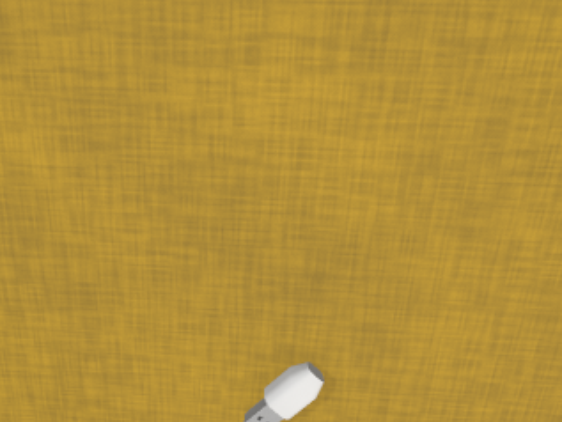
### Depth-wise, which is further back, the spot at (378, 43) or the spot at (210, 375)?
spot at (210, 375)

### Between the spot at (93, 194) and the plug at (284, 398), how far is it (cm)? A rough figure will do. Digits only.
9

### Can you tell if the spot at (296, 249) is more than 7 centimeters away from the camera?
Yep.

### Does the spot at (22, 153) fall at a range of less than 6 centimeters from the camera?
Nope.

